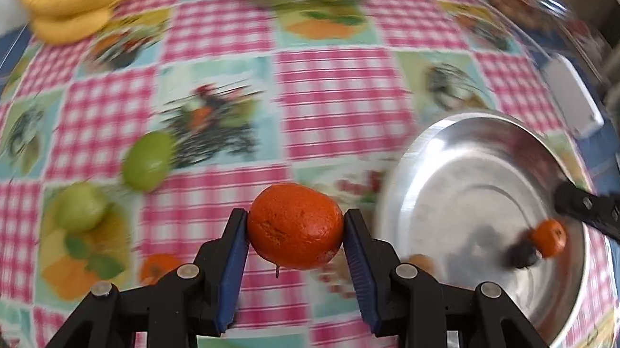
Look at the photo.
**Swinging the camera left or right would put the steel bowl @ (475, 181) farther from the centre of view. Which is it?**
left

**Which way should a wrist camera swing, right or left, to re-center its view from the orange @ (293, 222) to the green fruit @ (148, 162)?**
left

**If a grayscale depth render shows close things white and distant things black, which would be whiter, the green fruit @ (148, 162) or the orange @ (293, 222)?**
the orange

**If someone said the green fruit @ (148, 162) is farther from the camera than the orange @ (293, 222), would they be wrong or right?**
right

**If the green fruit @ (148, 162) and the orange @ (293, 222) got mixed up and traded places, where would the green fruit @ (148, 162) sit relative to the orange @ (293, 222) afterward, left or right?**
right

**If this photo were flipped upside down, would the green fruit @ (148, 162) appear below the orange @ (293, 222)?**
yes

